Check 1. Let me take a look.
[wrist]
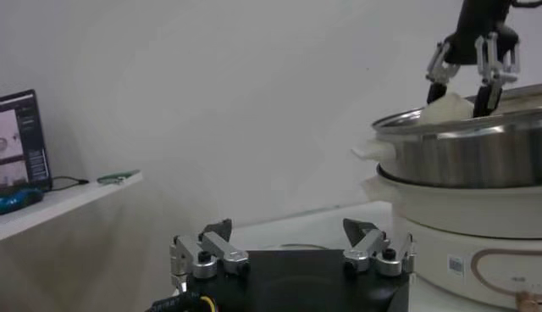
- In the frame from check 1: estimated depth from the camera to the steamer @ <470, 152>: 28 cm
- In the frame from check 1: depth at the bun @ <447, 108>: 36 cm
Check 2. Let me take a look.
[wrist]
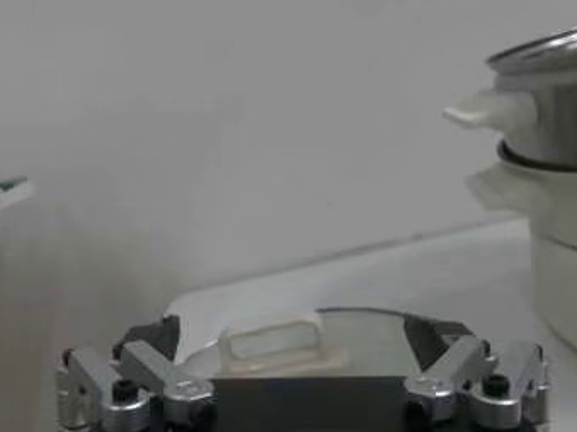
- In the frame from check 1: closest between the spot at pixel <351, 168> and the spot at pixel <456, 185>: the spot at pixel <456, 185>
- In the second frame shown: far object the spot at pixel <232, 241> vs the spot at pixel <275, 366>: the spot at pixel <232, 241>
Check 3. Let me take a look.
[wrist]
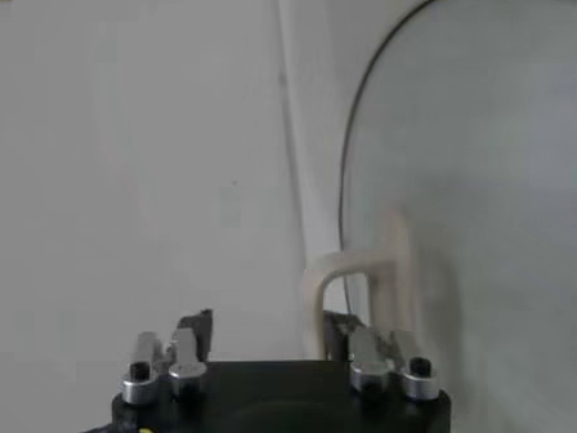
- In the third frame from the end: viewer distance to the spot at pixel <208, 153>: 73 cm
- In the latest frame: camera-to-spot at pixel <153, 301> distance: 48 cm
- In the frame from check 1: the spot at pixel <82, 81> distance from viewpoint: 74 cm
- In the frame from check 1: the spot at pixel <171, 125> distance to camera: 73 cm
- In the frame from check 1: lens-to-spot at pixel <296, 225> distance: 66 cm
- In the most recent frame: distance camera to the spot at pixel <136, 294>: 48 cm
